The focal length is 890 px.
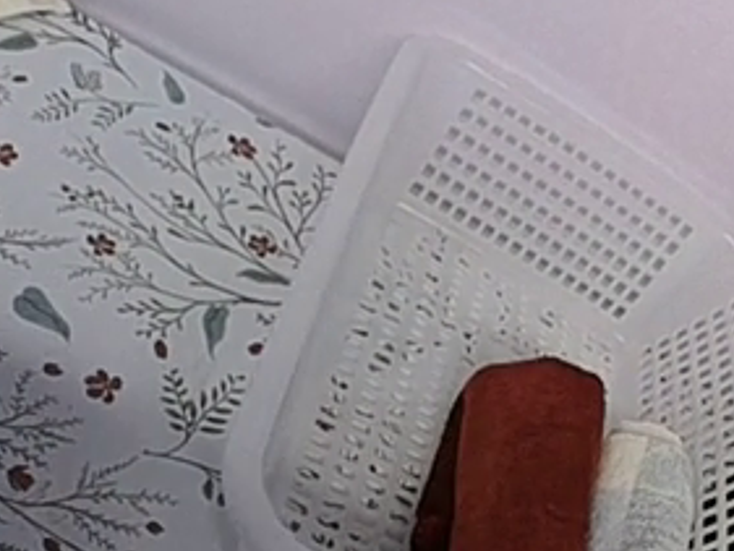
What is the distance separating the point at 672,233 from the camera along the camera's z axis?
1.754 feet

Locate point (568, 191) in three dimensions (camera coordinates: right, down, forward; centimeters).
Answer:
(12.2, -5.1, 53.1)

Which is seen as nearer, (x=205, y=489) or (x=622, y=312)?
(x=205, y=489)

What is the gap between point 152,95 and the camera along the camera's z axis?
20.18 inches

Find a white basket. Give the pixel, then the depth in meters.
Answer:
(526, 421), 0.391 meters

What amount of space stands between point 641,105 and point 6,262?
1.201 feet

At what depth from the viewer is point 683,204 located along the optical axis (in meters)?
0.524

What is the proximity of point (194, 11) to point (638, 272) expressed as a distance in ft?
1.068

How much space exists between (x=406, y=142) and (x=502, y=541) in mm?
254

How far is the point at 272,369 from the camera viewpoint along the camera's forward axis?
0.966 ft

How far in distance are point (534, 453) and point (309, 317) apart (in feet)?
0.426

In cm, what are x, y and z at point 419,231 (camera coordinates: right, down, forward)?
(3.2, -2.7, 53.9)

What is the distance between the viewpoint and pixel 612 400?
53.0 centimetres

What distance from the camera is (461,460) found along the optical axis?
0.402m

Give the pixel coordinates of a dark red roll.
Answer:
(513, 500)

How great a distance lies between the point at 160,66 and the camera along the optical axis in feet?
1.747

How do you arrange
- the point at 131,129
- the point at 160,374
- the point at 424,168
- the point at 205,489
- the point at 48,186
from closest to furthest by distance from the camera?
1. the point at 205,489
2. the point at 160,374
3. the point at 48,186
4. the point at 131,129
5. the point at 424,168

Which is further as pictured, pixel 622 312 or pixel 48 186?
pixel 622 312

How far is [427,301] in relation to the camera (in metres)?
0.508
